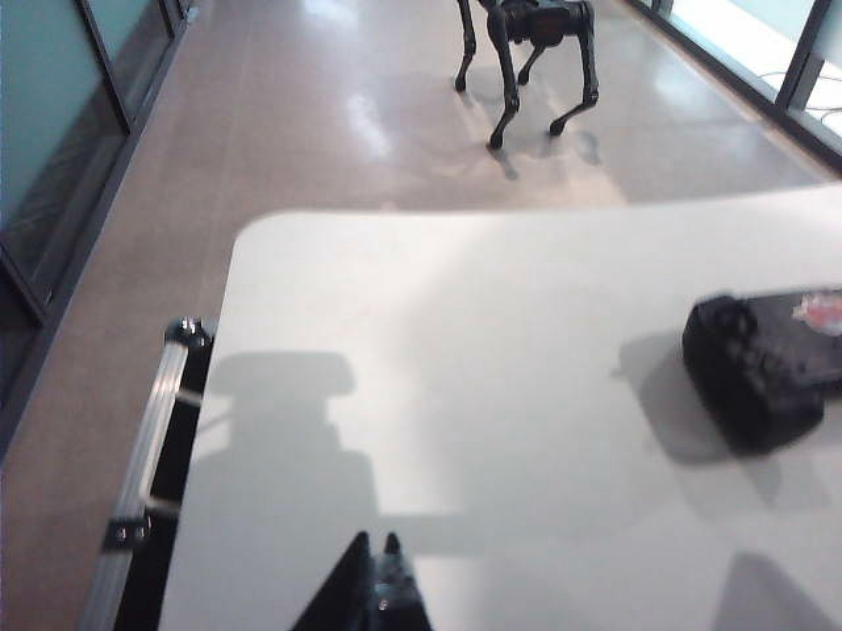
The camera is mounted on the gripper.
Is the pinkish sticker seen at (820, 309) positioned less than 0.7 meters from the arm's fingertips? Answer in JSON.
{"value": true}

